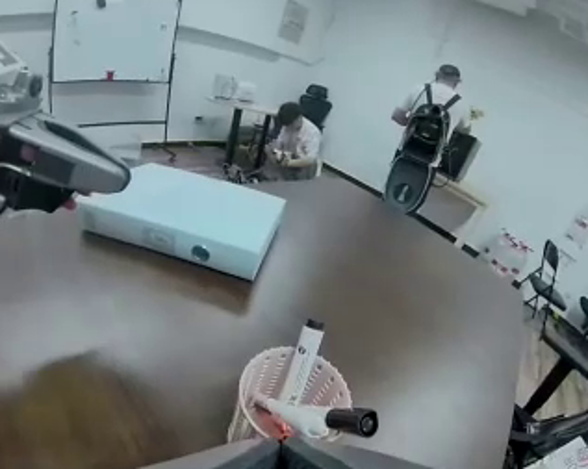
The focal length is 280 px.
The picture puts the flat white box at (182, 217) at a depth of 0.426 metres.
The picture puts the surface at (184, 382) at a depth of 0.255 metres.
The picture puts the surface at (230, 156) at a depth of 3.337 metres.
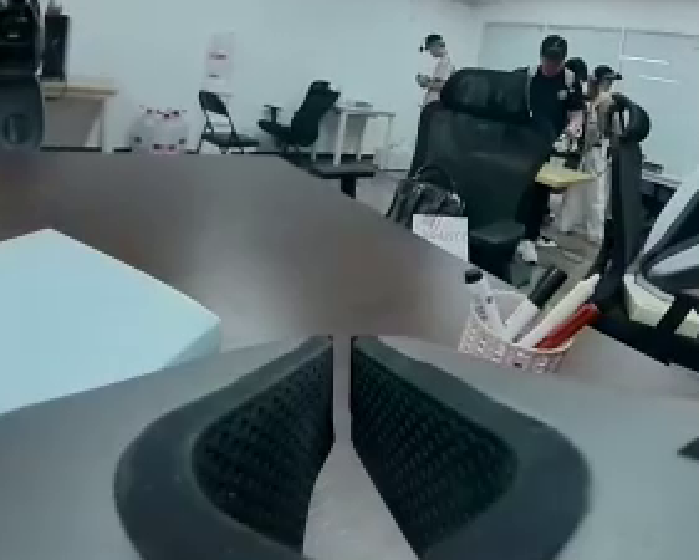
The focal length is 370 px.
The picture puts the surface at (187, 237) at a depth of 0.535 metres.
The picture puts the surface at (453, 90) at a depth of 1.222 metres.
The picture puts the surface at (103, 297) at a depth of 0.279 metres.
